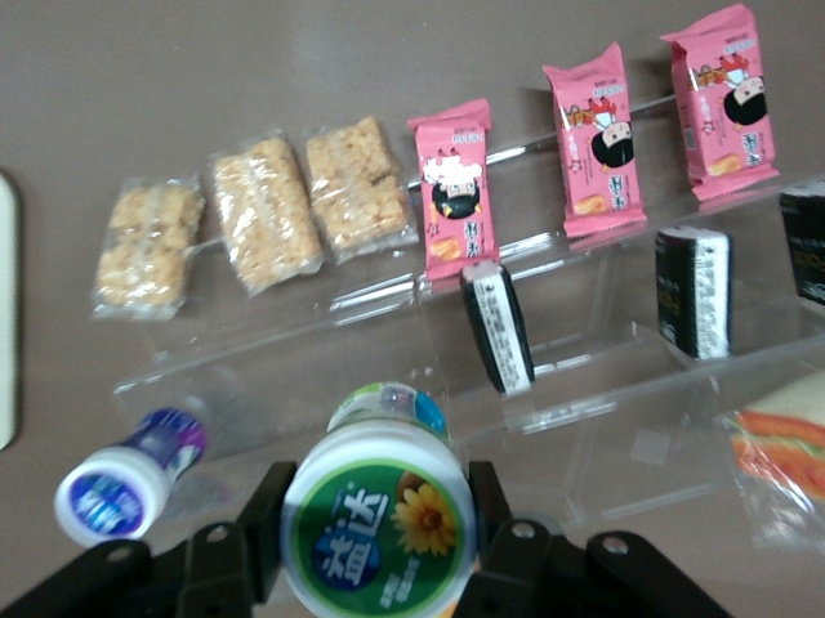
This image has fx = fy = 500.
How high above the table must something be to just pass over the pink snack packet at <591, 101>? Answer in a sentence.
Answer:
The top of the pink snack packet at <591, 101> is 0.068 m above the table.
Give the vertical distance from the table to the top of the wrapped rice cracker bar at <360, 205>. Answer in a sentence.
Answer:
Measured up from the table, the highest point of the wrapped rice cracker bar at <360, 205> is at 0.058 m.
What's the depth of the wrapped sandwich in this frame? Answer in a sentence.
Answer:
The distance between the lens and the wrapped sandwich is 0.266 m.
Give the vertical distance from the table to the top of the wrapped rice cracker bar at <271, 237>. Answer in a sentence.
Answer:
The top of the wrapped rice cracker bar at <271, 237> is 0.053 m above the table.
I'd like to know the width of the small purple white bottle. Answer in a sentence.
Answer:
The estimated width of the small purple white bottle is 0.049 m.
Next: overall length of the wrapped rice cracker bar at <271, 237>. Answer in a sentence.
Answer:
The actual length of the wrapped rice cracker bar at <271, 237> is close to 0.107 m.
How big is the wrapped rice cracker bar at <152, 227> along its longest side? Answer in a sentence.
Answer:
In real life, the wrapped rice cracker bar at <152, 227> is about 0.111 m long.
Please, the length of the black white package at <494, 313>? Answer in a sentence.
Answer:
The physical length of the black white package at <494, 313> comes to roughly 0.082 m.
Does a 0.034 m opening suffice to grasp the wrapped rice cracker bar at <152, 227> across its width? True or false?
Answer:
false
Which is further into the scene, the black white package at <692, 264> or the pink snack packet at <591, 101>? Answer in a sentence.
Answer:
Between the black white package at <692, 264> and the pink snack packet at <591, 101>, the more distant from the lens is the pink snack packet.
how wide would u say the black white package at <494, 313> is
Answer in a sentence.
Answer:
The physical width of the black white package at <494, 313> comes out to 0.030 m.
